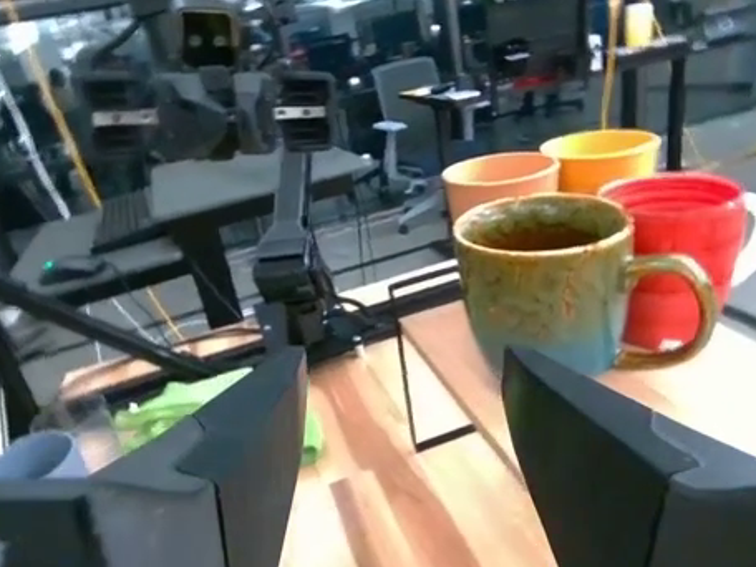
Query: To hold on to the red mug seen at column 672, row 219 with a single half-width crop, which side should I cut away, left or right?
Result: left
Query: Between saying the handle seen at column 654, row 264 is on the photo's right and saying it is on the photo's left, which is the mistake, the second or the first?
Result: the second
